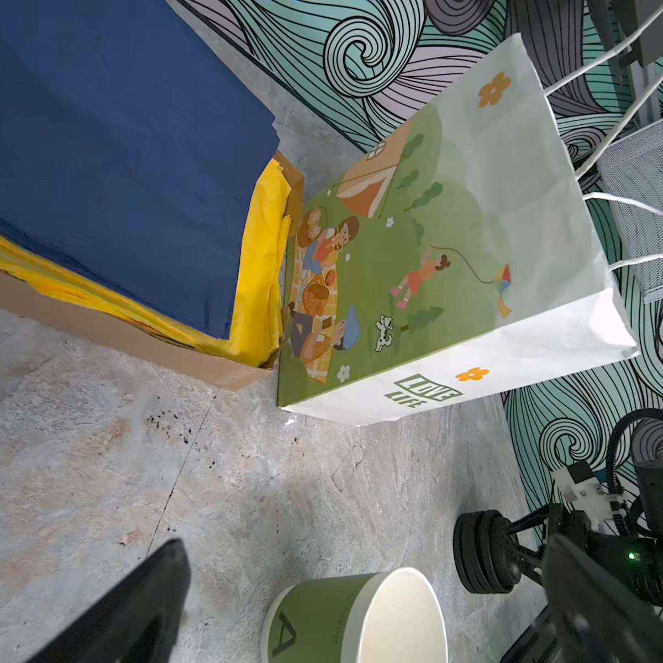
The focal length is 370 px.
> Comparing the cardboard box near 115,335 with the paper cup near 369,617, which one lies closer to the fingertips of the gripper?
the paper cup
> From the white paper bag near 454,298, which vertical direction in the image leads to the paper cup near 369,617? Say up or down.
down
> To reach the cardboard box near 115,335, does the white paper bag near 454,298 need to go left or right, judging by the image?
left
